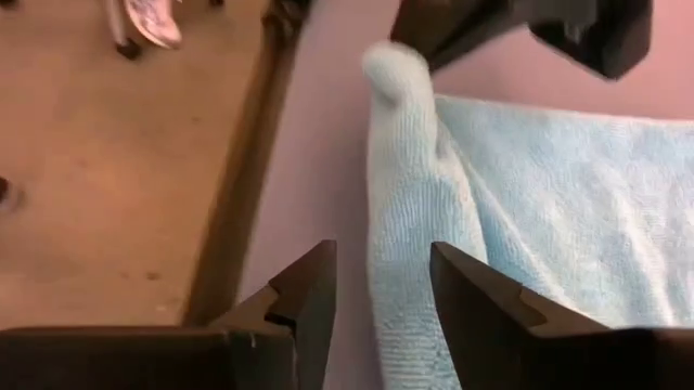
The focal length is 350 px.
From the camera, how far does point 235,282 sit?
15.0 cm

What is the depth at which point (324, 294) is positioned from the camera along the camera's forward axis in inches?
3.22

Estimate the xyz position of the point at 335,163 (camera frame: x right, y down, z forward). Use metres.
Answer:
(-0.006, -0.018, 0.192)

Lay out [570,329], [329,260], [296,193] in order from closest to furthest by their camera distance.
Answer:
1. [570,329]
2. [329,260]
3. [296,193]

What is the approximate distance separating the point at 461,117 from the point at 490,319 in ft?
0.561

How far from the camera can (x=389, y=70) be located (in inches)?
5.14

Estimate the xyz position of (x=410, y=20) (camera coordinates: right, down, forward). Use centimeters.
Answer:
(2.7, -7.4, 14.7)

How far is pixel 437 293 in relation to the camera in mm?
97

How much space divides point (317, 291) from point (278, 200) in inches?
4.16

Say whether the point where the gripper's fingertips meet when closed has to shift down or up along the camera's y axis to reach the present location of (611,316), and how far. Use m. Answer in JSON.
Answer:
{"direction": "down", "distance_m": 0.047}

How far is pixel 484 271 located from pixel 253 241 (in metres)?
0.108

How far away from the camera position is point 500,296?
69 mm

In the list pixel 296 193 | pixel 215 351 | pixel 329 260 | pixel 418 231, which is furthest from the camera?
pixel 296 193

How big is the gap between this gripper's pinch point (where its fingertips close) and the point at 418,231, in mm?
26

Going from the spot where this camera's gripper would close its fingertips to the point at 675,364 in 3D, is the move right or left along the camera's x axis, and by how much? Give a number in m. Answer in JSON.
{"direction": "right", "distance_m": 0.022}

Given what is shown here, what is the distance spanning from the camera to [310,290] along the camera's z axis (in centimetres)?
7.0

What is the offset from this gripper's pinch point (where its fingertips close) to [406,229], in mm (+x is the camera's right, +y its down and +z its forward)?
(11, -7, 20)

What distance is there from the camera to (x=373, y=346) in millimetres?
152

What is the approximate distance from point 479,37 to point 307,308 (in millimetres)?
131

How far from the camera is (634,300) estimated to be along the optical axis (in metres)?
0.193

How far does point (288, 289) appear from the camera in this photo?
2.79 inches

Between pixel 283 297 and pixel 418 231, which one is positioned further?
pixel 418 231

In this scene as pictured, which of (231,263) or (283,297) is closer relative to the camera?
(283,297)

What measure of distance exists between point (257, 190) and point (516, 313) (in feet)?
0.443

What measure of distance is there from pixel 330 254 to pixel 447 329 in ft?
0.118

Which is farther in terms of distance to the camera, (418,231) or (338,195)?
(338,195)

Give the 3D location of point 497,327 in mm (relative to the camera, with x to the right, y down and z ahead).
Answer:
(29, 25, 67)
